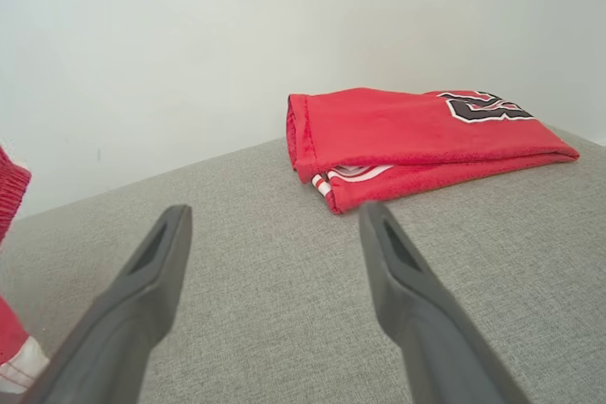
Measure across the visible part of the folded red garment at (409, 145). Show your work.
Physical size ≈ 21.9 cm
Edges: (289, 156), (553, 133)
Apparent size = √((553 - 289)² + (156 - 133)²) = 265 px
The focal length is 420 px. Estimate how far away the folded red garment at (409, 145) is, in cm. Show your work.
Depth = focal length · physical size / apparent size = 420 · 21.9 / 265 = 34.7 cm
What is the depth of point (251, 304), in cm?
25.8
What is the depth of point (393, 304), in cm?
8.4
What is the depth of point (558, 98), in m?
0.738
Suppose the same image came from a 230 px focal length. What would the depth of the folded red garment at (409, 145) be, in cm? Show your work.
Depth = focal length · physical size / apparent size = 230 · 21.9 / 265 = 19.0 cm
